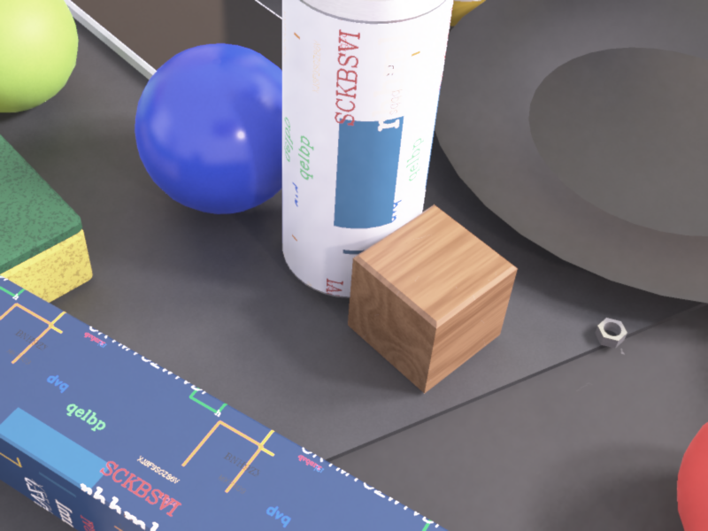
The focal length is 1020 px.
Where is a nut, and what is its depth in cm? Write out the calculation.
Location: (613, 327)
Endpoints: (596, 329), (625, 336)
Size in the image = √((625 - 596)² + (336 - 329)²) = 30 px
Actual size ≈ 1.1 cm
Depth = focal length · actual size / size in the image = 1020 · 1.1 / 30 = 37.4 cm
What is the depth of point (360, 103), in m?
0.32
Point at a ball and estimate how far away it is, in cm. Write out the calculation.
Location: (213, 128)
Endpoints: (208, 44), (208, 211)
Size in the image = 211 - 44 = 167 px
Actual size ≈ 6.3 cm
Depth = focal length · actual size / size in the image = 1020 · 6.3 / 167 = 38.5 cm
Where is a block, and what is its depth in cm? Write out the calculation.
Location: (429, 296)
Endpoints: (378, 350), (477, 239)
Size in the image = √((477 - 378)² + (350 - 239)²) = 149 px
Actual size ≈ 5.5 cm
Depth = focal length · actual size / size in the image = 1020 · 5.5 / 149 = 37.7 cm
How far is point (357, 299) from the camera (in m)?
0.37
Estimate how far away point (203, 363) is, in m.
0.37
